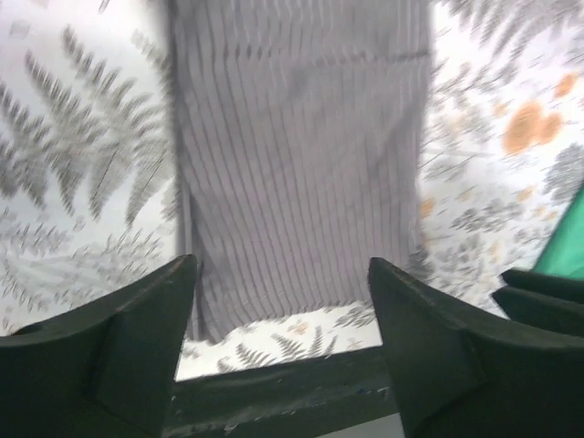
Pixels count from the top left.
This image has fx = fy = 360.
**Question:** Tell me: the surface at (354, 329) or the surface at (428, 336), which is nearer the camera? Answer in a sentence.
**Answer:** From the camera's viewpoint, the closer of the surface at (354, 329) and the surface at (428, 336) is the surface at (428, 336).

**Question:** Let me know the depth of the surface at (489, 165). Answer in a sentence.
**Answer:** In this image, the depth of the surface at (489, 165) is roughly 32.1 cm.

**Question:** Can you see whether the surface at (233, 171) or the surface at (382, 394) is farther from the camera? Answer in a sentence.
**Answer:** Of the surface at (233, 171) and the surface at (382, 394), the more distant from the viewpoint is the surface at (382, 394).

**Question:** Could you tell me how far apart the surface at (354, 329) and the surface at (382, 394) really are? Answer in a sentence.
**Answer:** In the real scene, the surface at (354, 329) and the surface at (382, 394) are separated by 13.5 cm, point to point.

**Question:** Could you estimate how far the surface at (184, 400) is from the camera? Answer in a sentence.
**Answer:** The estimated depth of the surface at (184, 400) from the camera is 28.5 cm.

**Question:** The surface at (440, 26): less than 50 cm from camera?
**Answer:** Yes

